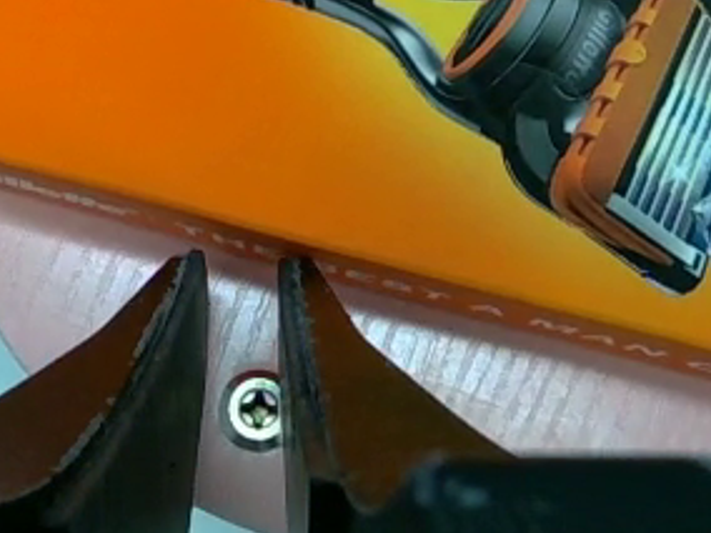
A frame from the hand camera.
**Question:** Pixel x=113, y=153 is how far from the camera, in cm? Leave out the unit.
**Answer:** 13.6

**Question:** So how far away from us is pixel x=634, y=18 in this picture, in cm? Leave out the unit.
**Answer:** 14.4

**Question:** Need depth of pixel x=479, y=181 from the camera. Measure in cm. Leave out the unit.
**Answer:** 13.8

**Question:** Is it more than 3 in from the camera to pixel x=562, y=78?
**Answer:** yes

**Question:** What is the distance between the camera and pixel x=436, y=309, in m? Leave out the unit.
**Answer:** 0.155

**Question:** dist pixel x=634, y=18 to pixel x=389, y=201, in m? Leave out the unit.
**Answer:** 0.046

